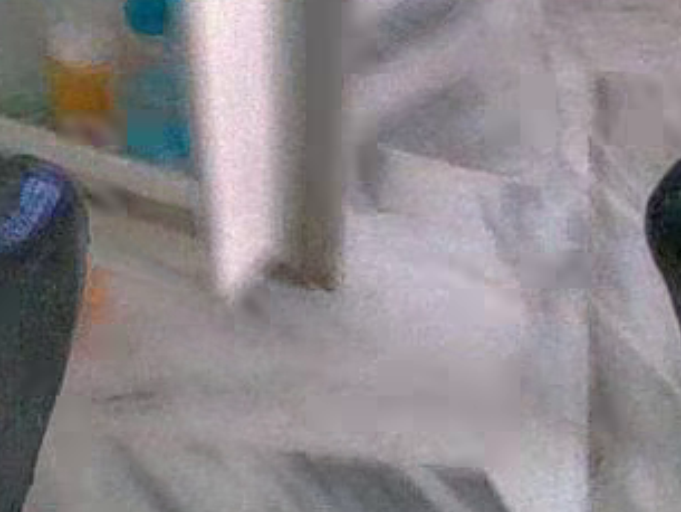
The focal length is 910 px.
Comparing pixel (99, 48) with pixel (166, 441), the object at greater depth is pixel (166, 441).
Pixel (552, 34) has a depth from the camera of one hundred thirty-two centimetres.
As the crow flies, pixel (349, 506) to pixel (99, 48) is fifty-one centimetres.
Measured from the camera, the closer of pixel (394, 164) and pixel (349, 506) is pixel (349, 506).
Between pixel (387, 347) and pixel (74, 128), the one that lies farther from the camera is pixel (387, 347).
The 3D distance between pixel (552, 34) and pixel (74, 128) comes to ninety-three centimetres.
